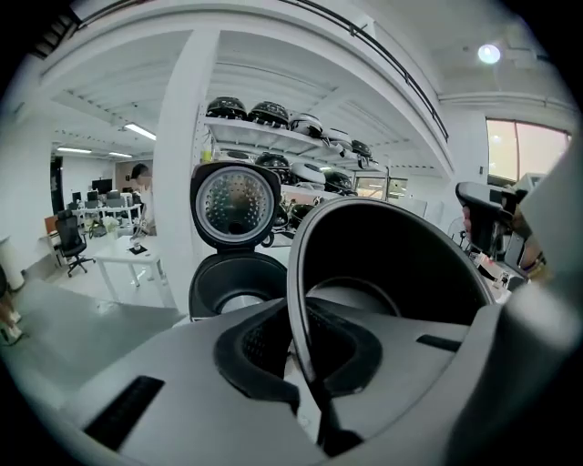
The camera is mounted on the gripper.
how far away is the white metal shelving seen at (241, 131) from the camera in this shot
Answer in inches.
36.4in
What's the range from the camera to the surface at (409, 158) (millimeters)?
2958mm
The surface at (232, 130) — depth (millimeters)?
904mm
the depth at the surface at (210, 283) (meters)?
0.361m
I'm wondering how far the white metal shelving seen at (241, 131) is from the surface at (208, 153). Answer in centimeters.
33.5cm
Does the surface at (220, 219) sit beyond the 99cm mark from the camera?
No
